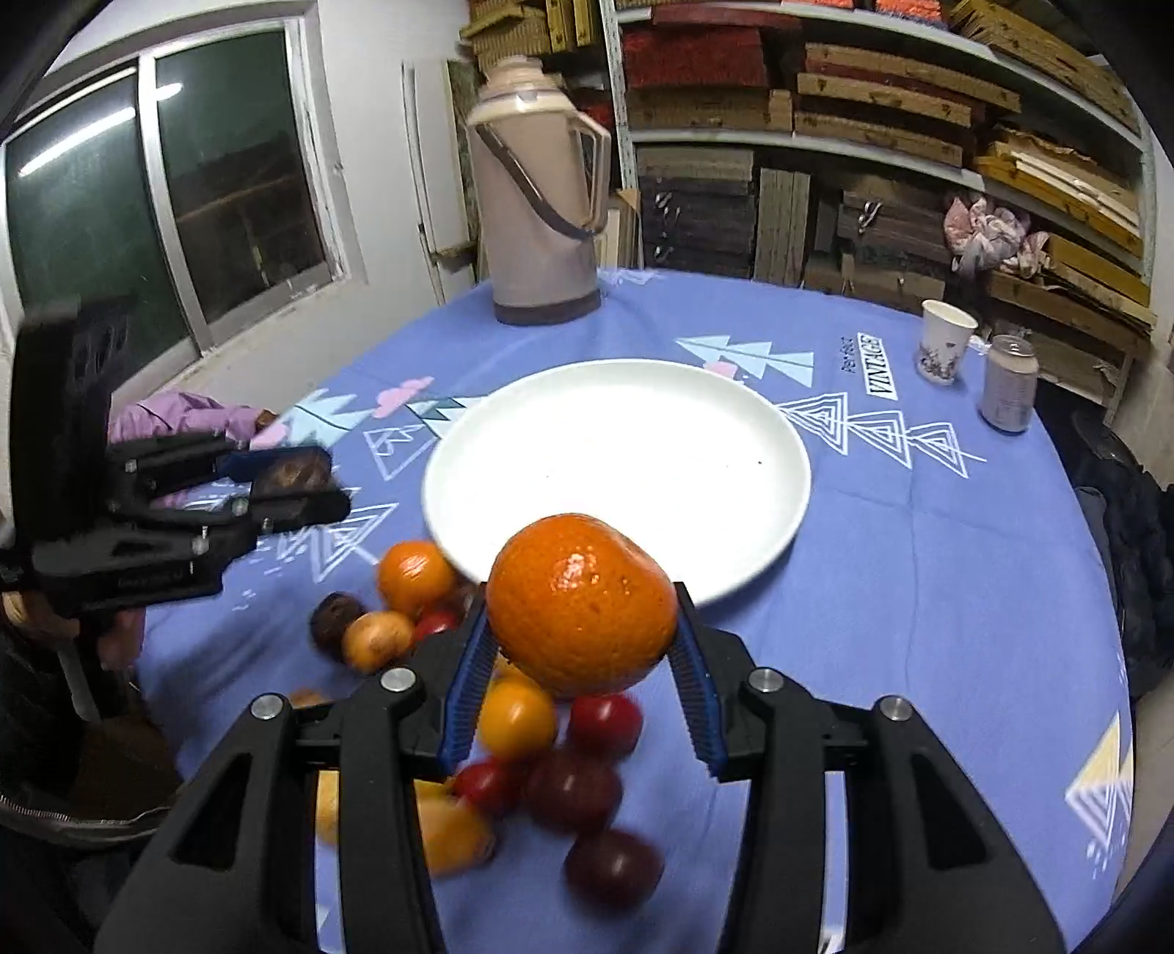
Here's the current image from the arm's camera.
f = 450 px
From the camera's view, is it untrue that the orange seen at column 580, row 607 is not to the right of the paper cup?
No
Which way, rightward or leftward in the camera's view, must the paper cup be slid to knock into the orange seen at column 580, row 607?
Leftward
